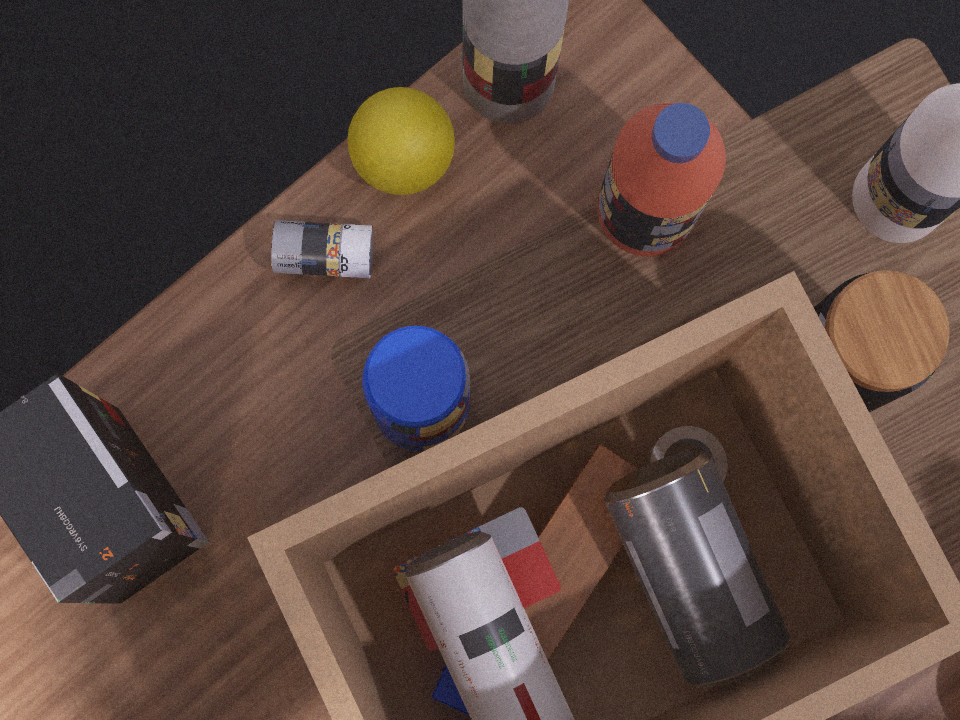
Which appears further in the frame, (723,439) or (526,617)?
(723,439)

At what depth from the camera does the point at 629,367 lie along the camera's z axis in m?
0.795

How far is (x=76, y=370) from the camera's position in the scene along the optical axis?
1014mm

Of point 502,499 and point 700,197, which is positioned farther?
point 502,499

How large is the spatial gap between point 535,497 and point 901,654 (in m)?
0.288

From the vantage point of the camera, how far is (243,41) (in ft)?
6.685

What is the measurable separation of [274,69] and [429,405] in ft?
4.054

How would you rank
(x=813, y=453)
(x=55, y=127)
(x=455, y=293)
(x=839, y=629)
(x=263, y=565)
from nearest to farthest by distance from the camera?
(x=263, y=565), (x=813, y=453), (x=839, y=629), (x=455, y=293), (x=55, y=127)

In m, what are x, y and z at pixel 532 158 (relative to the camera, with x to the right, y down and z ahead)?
(0.034, -0.130, 1.038)

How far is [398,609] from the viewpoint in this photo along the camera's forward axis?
38.98 inches

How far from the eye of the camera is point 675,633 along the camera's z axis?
35.58 inches

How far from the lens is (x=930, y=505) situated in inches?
39.60

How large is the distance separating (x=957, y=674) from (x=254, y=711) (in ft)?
1.416

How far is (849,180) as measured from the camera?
40.84 inches

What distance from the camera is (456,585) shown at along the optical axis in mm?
885

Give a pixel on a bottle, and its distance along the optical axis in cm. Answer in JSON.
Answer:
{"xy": [660, 178], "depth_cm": 89.2}

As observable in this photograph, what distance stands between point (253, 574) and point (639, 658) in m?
0.243

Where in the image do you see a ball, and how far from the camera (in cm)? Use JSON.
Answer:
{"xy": [401, 141], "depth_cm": 97.1}

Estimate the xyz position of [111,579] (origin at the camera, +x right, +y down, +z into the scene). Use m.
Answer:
(-0.202, 0.120, 0.883)
